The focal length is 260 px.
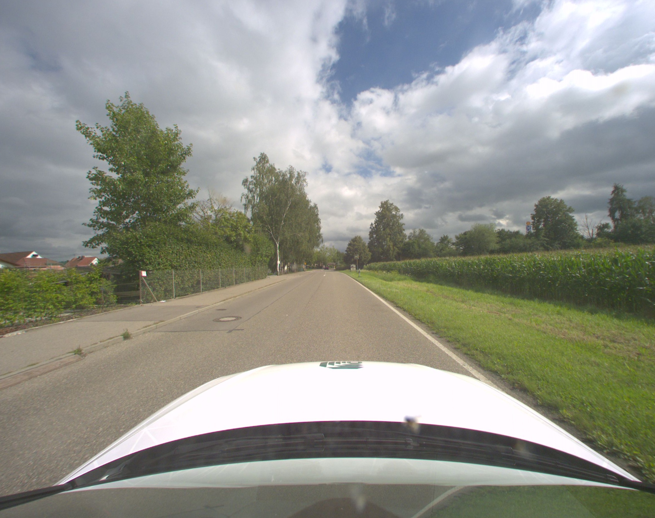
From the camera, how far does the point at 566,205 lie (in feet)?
245

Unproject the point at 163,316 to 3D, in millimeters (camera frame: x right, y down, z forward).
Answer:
(-4657, 1609, 7597)

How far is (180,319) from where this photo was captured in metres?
7.54

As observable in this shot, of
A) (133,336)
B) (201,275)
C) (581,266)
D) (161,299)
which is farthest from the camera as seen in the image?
(201,275)

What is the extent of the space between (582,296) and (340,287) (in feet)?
36.9

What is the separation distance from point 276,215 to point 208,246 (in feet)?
80.0

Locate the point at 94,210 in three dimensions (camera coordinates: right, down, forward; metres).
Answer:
(-10.39, -2.12, 12.10)

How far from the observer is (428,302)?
29.6 ft

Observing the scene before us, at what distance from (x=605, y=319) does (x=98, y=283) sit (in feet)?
48.1

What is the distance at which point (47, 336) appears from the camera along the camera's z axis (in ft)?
18.7

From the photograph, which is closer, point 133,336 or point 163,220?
point 133,336

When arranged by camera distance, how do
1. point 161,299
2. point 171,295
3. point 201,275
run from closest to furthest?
1. point 161,299
2. point 171,295
3. point 201,275

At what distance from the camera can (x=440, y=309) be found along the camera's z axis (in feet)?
24.9

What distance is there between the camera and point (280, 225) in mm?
37183

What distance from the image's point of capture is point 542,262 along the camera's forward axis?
422 inches

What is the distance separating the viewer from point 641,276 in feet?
23.5

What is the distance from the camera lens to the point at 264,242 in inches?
1008

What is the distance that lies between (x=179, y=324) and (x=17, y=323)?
4180mm

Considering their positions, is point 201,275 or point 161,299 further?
point 201,275

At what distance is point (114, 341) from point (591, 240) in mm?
108708

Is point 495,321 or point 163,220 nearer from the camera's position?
point 495,321

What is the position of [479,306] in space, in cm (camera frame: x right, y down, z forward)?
(517, 160, 864)

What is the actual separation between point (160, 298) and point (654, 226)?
110 meters
